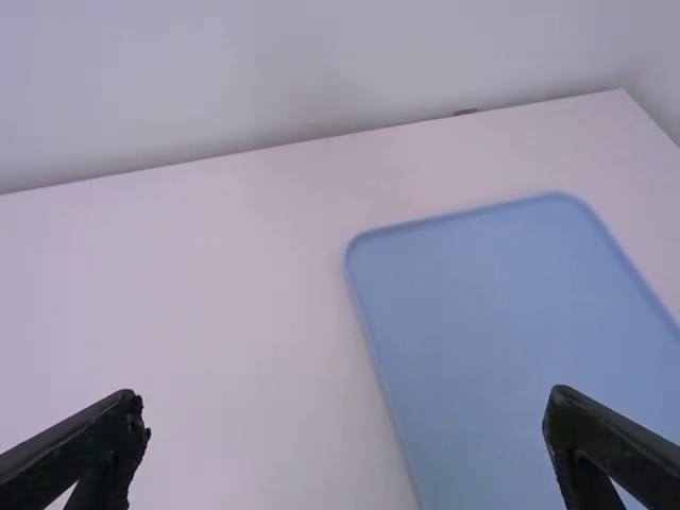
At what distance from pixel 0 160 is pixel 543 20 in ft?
1.887

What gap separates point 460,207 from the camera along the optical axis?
1.426 ft

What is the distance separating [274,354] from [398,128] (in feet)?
0.995

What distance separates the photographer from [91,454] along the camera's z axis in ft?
0.251

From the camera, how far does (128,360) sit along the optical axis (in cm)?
33.2

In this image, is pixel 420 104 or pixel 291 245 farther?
pixel 420 104

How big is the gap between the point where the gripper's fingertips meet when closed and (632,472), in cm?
5.4

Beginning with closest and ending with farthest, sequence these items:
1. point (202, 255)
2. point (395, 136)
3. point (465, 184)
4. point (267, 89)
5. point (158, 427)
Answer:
1. point (158, 427)
2. point (202, 255)
3. point (267, 89)
4. point (465, 184)
5. point (395, 136)

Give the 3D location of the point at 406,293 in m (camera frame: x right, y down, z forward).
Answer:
(0.059, 0.031, 0.378)

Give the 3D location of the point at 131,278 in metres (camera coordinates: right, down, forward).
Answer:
(-0.187, 0.017, 0.369)

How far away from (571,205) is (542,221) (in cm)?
4.4

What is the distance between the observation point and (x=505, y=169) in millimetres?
467

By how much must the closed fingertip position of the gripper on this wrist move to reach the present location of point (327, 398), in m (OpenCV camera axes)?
(-0.011, 0.074, 0.232)

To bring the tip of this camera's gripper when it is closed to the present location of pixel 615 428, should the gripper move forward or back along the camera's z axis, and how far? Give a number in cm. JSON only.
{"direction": "back", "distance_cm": 2.4}

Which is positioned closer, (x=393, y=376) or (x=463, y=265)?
(x=393, y=376)

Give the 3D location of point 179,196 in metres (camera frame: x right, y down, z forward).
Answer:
(-0.164, -0.065, 0.421)

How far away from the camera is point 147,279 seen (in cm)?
37.0

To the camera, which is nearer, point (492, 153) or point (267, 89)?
point (267, 89)

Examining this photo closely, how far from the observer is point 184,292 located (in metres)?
0.366

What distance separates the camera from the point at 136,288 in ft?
1.197

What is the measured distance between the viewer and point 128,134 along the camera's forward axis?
16.39 inches

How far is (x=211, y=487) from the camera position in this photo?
291 mm

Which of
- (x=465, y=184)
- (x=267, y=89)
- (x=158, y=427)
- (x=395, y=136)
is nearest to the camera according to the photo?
(x=158, y=427)

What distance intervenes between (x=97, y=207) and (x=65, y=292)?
93 millimetres

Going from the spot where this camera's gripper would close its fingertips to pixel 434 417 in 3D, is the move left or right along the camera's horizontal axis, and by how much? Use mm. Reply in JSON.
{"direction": "right", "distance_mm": 72}

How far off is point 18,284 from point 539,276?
0.472 metres

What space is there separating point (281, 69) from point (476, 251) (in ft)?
0.856
